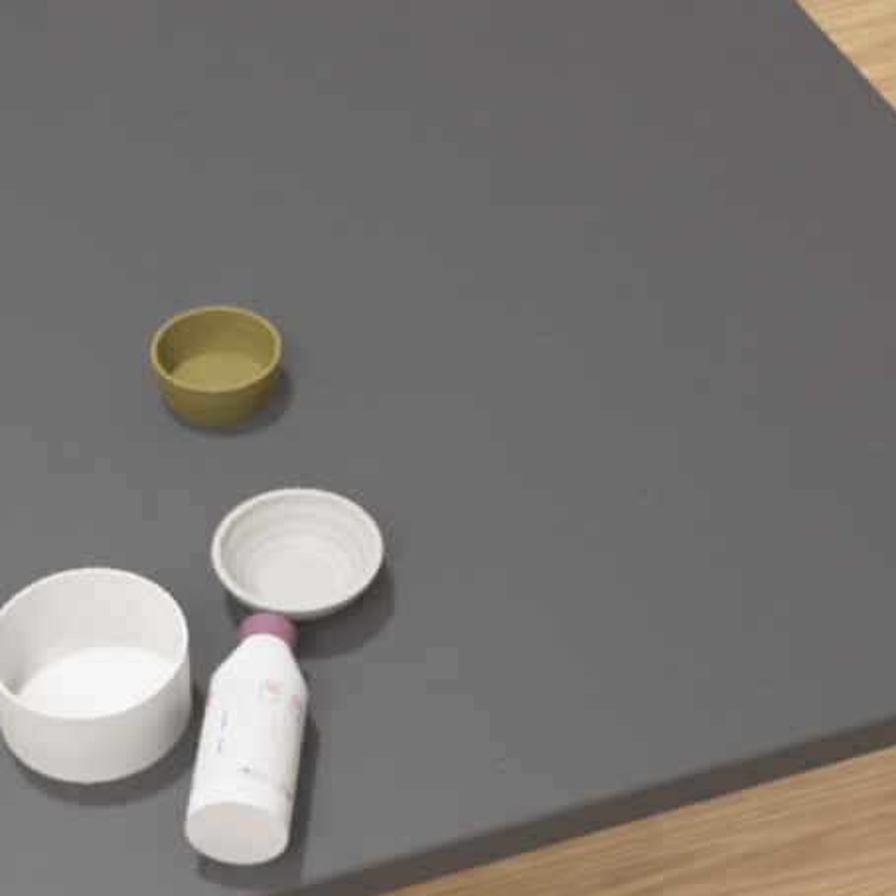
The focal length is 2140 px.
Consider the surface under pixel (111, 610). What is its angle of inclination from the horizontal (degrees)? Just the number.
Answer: 89
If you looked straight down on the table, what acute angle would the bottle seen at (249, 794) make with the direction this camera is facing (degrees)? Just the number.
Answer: 2
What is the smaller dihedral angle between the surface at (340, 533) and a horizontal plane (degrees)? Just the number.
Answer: 52
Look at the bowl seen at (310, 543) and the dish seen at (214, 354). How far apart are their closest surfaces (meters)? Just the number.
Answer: 0.087
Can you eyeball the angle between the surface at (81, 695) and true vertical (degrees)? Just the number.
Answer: 90
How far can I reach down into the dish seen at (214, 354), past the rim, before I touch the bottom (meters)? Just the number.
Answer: 0.031
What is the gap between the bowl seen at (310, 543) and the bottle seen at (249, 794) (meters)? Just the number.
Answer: 0.011
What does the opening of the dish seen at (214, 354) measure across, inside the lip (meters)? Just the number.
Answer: 0.072
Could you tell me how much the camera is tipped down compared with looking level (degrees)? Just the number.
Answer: 43
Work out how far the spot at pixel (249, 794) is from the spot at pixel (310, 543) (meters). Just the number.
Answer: 0.212
